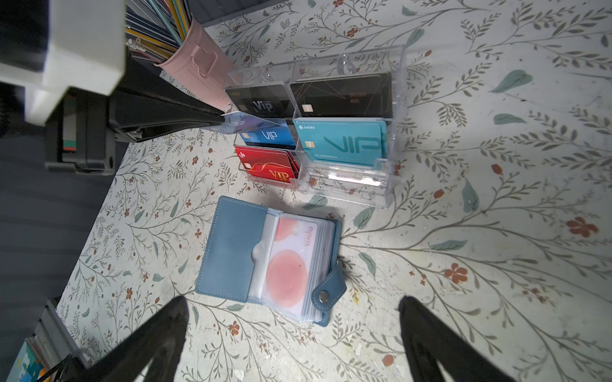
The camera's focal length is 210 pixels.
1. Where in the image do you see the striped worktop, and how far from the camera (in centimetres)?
No striped worktop in this image
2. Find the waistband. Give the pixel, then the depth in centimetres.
Not in this picture
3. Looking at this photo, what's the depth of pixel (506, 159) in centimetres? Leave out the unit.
19.4
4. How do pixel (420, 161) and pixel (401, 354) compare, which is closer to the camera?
pixel (401, 354)
